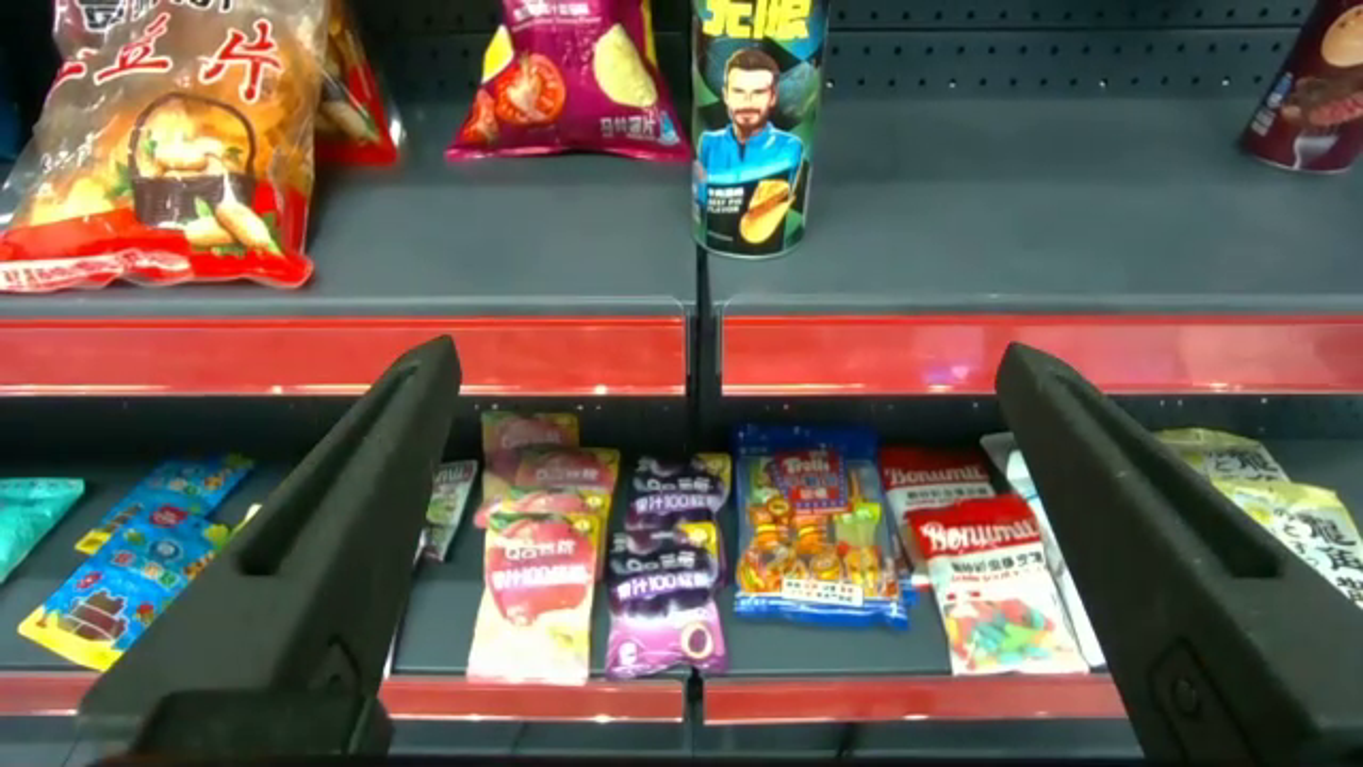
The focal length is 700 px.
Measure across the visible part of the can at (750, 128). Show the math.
Actual size ~ 6.0 cm
Endpoints: (693, 128), (814, 128)
Size in pixels = 814 - 693 = 121 px
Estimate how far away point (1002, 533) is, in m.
0.687
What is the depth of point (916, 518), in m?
0.705
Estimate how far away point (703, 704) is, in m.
0.621
